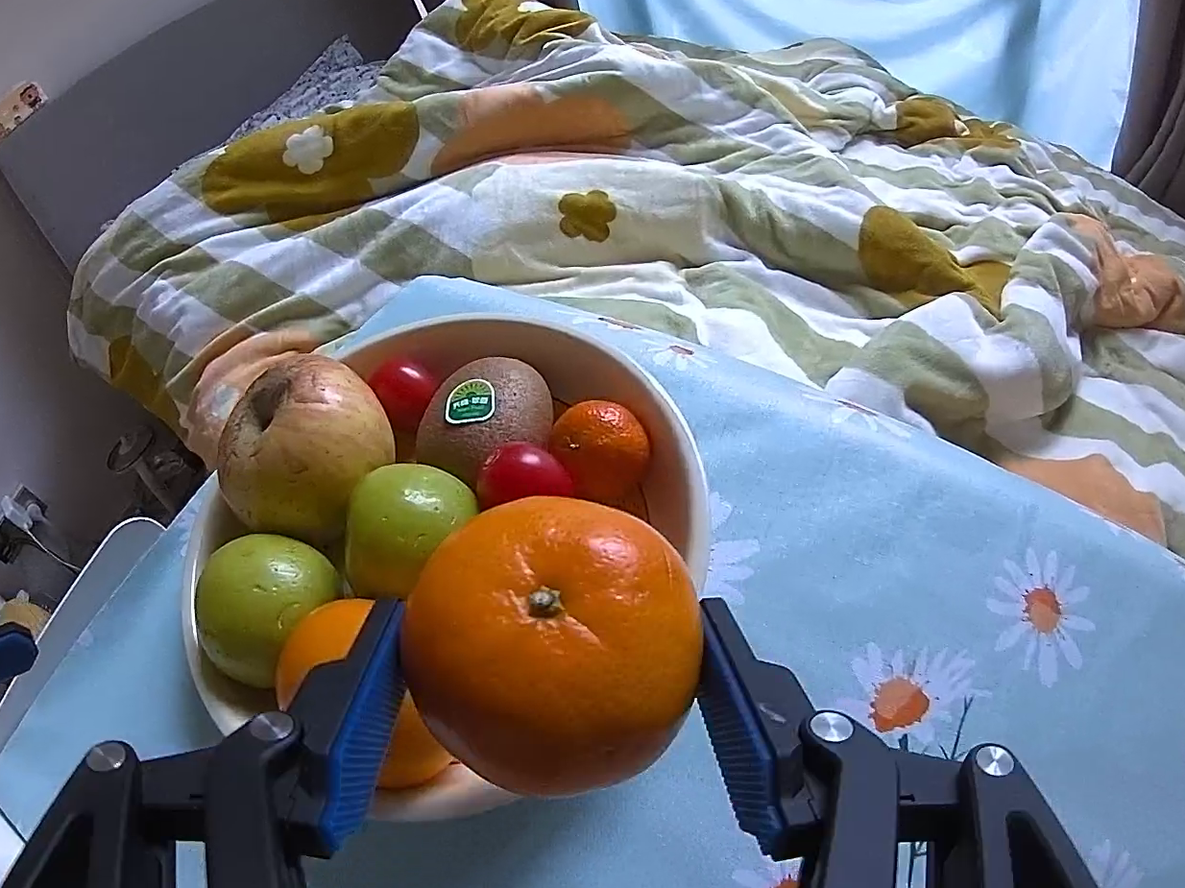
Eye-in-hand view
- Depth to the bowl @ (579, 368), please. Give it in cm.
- 22.8 cm
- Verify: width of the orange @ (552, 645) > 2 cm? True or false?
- true
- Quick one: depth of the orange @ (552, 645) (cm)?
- 9.0 cm
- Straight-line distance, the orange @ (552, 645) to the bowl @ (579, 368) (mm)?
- 153 mm
